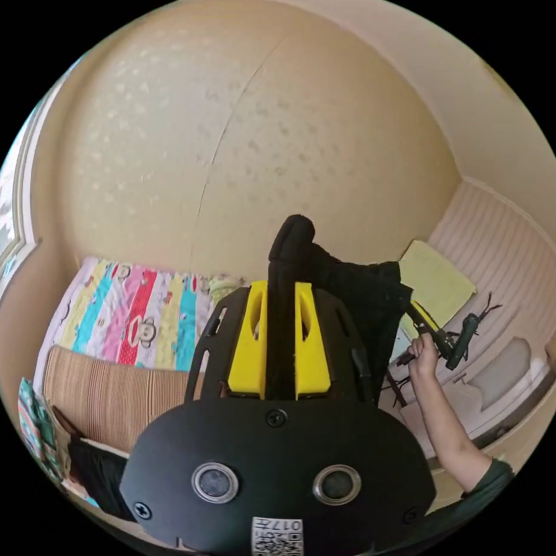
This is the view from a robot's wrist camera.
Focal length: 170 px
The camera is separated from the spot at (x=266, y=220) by 100.0 centimeters.
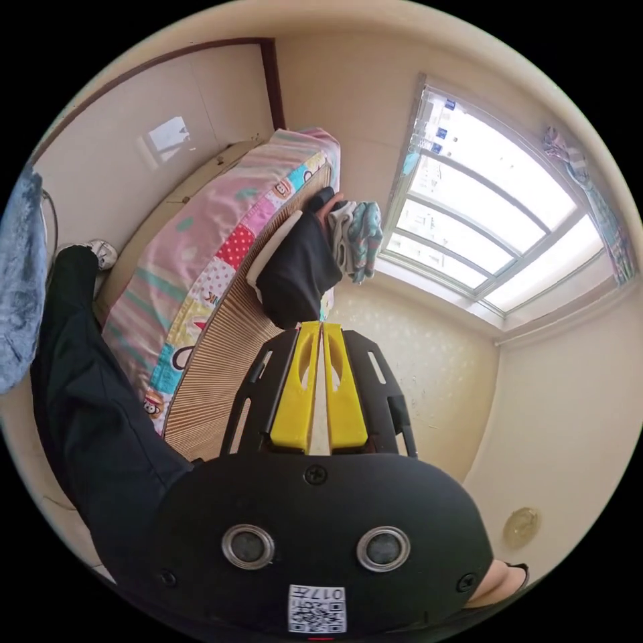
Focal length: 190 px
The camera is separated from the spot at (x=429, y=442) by 171.4 centimeters.
